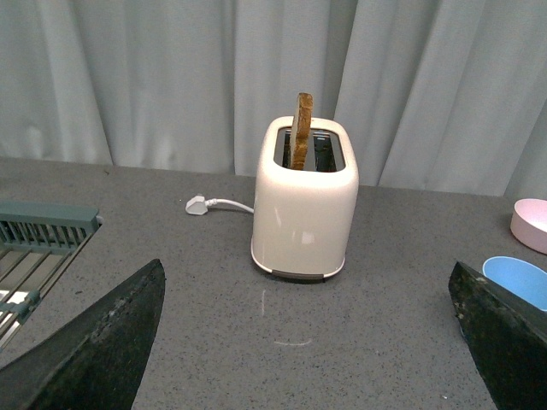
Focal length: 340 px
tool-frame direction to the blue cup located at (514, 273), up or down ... down
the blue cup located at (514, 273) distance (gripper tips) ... 16 inches
